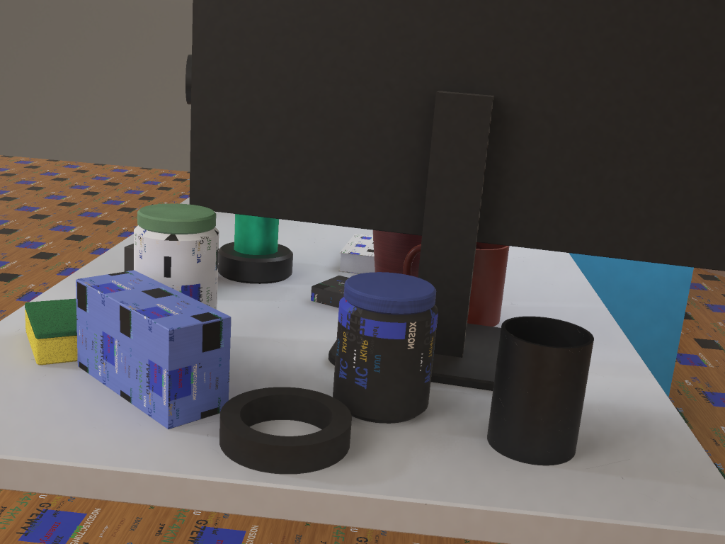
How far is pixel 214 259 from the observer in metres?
0.813

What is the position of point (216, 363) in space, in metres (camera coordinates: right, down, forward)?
(-0.125, 0.078, 0.696)

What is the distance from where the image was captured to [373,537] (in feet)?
5.284

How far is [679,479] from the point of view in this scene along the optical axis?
66.2 centimetres

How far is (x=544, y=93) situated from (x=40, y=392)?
55.0 centimetres

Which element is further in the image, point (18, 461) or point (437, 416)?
point (437, 416)

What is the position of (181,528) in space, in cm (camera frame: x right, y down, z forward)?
(-35.3, 50.1, 159.0)

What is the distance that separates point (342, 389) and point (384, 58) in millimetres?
336

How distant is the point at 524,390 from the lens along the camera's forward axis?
2.148 feet

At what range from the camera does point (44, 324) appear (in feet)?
2.609

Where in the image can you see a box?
(153, 346)

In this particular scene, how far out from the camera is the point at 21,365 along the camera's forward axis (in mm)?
779

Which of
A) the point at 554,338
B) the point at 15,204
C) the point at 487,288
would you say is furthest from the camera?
the point at 15,204

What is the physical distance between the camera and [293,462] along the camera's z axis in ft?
2.040

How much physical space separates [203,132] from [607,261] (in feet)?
4.115

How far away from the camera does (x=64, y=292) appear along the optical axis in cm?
99.5

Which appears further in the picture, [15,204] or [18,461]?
[15,204]

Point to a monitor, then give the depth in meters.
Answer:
(469, 132), 0.797 meters

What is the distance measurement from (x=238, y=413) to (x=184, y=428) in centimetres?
5.4
